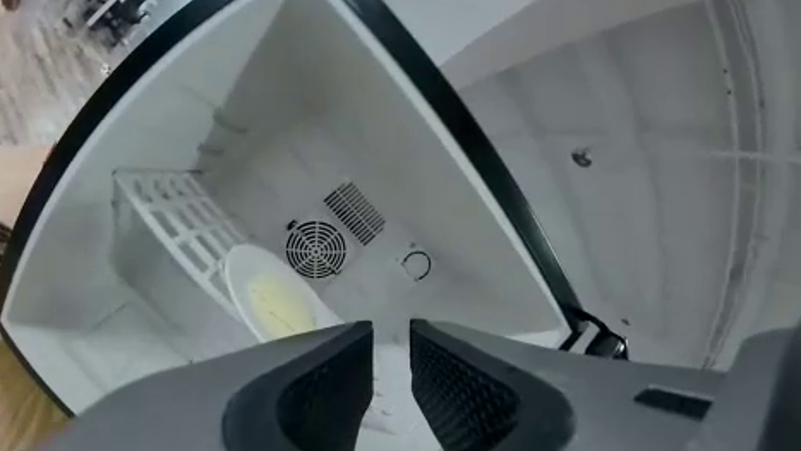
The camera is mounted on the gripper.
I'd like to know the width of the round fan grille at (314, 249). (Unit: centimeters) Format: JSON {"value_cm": 8.4}
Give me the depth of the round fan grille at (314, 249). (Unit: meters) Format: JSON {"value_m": 0.335}
